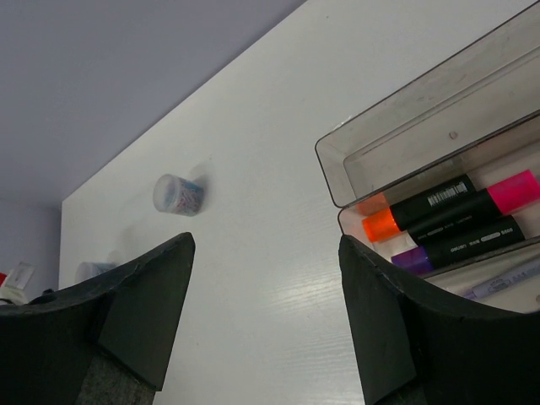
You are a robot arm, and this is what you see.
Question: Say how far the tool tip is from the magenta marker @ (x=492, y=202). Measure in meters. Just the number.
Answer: 0.218

